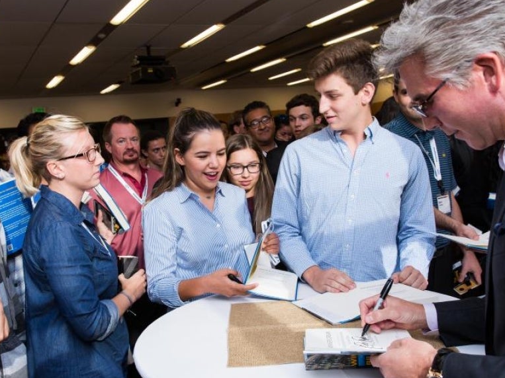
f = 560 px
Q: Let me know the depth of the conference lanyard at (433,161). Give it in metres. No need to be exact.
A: 2.2
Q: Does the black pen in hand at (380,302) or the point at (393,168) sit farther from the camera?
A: point at (393,168)
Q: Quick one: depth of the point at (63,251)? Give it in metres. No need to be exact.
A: 1.3
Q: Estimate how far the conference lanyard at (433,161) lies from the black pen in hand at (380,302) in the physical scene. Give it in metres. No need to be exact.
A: 1.3
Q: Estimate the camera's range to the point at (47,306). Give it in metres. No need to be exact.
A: 1.4
